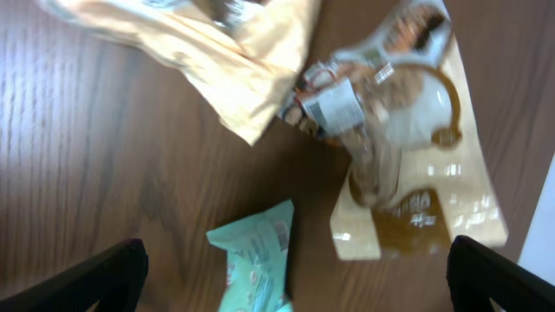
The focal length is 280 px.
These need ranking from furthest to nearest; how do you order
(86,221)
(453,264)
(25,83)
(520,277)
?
(86,221), (25,83), (453,264), (520,277)

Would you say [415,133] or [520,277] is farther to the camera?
[415,133]

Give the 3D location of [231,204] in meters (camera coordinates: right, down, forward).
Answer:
(-0.046, 0.045, 0.269)

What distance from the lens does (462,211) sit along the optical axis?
26.4cm

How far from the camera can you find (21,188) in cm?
21.0

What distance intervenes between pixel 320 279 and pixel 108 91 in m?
0.286

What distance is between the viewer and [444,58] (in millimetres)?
211

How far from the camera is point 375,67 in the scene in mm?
222

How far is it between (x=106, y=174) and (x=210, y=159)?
0.084 metres

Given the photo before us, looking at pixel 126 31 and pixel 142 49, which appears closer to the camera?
pixel 126 31

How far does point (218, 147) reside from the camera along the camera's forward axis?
254mm

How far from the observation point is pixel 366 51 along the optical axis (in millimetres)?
220

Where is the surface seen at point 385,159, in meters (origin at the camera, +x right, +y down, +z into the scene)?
(0.096, 0.003, 0.256)

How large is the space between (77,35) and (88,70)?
0.025 metres

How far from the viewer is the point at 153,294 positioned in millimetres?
262

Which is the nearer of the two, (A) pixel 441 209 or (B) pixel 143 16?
(B) pixel 143 16

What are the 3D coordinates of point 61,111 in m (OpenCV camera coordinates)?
(-0.163, -0.034, 0.208)

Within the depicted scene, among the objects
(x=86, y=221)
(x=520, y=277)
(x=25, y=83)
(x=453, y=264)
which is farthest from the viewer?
(x=86, y=221)

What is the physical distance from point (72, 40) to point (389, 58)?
23.5cm

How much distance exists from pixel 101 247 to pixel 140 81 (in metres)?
0.143

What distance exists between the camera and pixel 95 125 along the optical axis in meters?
0.217

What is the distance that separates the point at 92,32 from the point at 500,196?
527 millimetres

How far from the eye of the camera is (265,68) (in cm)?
20.2
